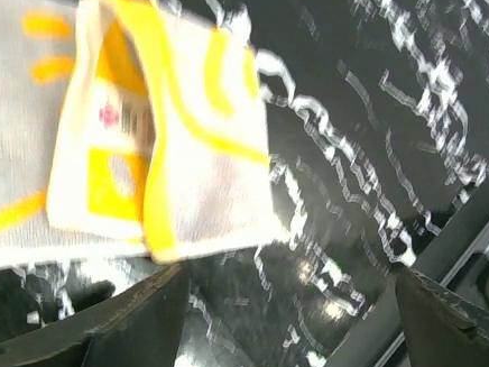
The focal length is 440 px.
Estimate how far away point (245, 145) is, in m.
0.236
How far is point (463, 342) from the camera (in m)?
0.093
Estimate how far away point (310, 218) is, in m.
0.281
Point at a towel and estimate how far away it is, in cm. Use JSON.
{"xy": [165, 111], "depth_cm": 20.5}
